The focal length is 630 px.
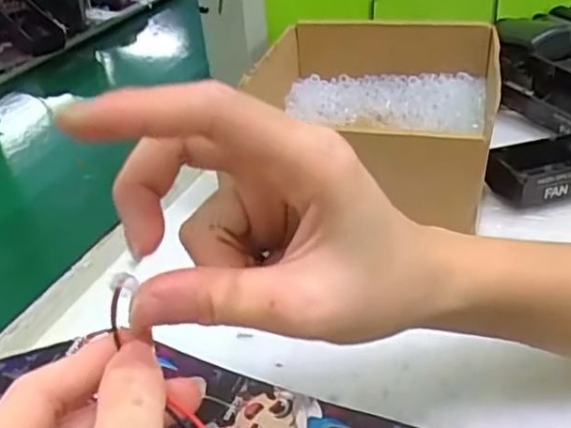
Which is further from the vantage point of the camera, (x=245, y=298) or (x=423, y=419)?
(x=423, y=419)

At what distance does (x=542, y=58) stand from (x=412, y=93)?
10.6cm

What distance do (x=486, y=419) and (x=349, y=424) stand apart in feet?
0.20

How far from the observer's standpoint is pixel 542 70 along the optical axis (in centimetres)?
50.4

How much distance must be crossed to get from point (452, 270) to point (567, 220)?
222mm

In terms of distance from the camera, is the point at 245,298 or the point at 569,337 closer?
the point at 245,298

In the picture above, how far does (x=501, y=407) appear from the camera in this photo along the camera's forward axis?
27.9 centimetres

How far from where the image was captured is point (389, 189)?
37.4 cm

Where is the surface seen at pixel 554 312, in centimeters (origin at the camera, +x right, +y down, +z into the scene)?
(10.2, 3.7, 23.8)

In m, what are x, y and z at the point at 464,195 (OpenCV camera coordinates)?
(0.104, -0.011, 0.365)

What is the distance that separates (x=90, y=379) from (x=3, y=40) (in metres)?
0.74

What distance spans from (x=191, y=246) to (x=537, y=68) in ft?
1.33

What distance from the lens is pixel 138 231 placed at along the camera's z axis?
189 millimetres

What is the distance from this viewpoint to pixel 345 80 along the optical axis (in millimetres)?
555

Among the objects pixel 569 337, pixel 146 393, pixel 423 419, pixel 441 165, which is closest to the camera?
pixel 146 393

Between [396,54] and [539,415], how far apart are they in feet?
1.18

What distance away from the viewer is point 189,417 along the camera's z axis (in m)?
0.19

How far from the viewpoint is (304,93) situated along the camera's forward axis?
54.4 centimetres

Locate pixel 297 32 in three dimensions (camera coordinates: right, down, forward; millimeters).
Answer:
(10, -160, 552)

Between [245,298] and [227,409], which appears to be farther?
[227,409]

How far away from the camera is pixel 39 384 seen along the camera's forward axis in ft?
0.55

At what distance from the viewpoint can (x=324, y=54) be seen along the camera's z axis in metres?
0.57

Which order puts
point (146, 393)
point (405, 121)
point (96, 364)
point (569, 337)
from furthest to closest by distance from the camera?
point (405, 121)
point (569, 337)
point (96, 364)
point (146, 393)
